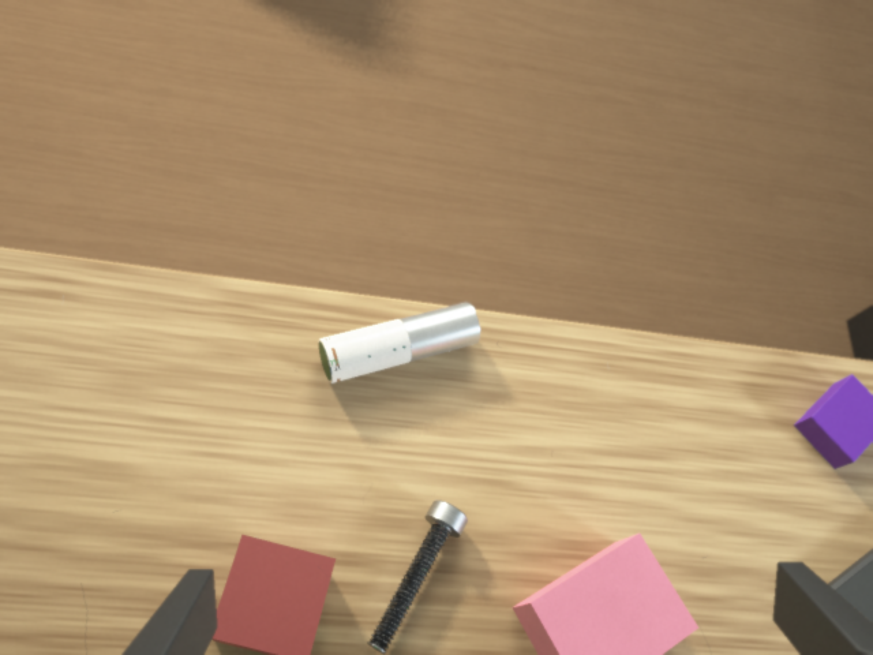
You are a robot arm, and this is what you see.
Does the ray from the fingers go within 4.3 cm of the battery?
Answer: yes
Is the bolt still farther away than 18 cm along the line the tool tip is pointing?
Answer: no
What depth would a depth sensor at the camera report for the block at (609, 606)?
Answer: Somewhere near 26.9 cm.
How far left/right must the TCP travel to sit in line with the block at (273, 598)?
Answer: Approximately 6.1 cm to the left.
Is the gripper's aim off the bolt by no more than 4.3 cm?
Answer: no
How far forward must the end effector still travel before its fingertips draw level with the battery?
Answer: Approx. 17.9 cm.
